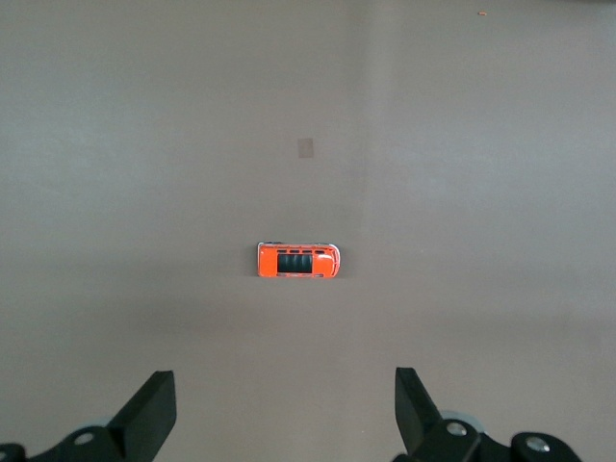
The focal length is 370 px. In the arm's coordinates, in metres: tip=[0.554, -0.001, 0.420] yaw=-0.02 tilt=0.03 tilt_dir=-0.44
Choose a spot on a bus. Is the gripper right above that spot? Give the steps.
Bus: pixel (298, 260)
Spot straight below the gripper: (298, 252)
Gap right in the picture ≈ 0.000 m
Gap up in the picture ≈ -0.010 m
Picture right, in the arm's axes = (cos(yaw), sin(yaw)) = (cos(-0.02), sin(-0.02)) = (1.000, -0.020)
Picture up, in the arm's axes = (-sin(yaw), cos(yaw)) = (0.020, 1.000)
Move = gap right × picture right + gap up × picture up = 0.000 × (1.000, -0.020) + (-0.010) × (0.020, 1.000) = (0.000, -0.010) m
New position = tip + move = (0.554, -0.001) + (0.000, -0.010) = (0.554, -0.011) m
Distance to move = √(0.000² + (-0.010)²) = 0.010 m
Lined up (within 0.02 m)? 0.010 < 0.02, so yes
